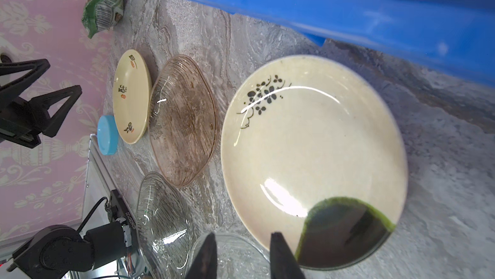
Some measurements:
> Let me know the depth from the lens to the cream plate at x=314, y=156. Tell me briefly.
Looks like 17.0cm.
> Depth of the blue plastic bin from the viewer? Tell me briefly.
About 5.3cm from the camera.
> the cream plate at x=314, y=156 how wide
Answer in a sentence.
It's about 14.9cm across.
